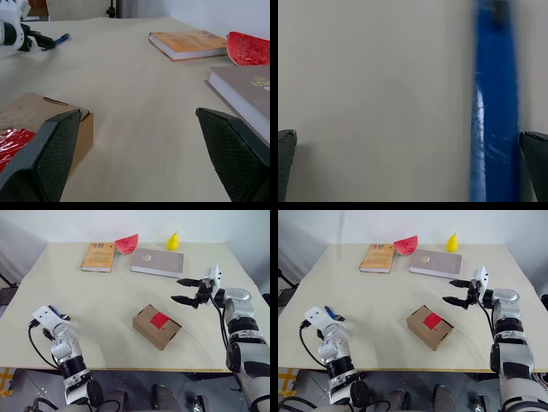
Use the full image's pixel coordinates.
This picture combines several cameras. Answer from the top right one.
Question: Report the depth value at point x=394, y=98. Use centimetres.
Answer: About 10.6 cm

Question: Estimate the distance from the camera to the blue cutter at x=494, y=138. Use centimetres.
Answer: About 10.0 cm

Question: Camera-to-point x=325, y=123 range (centimetres)?
Answer: About 10.1 cm

Question: Depth to point x=431, y=49, please. Use centimetres.
Answer: About 11.2 cm

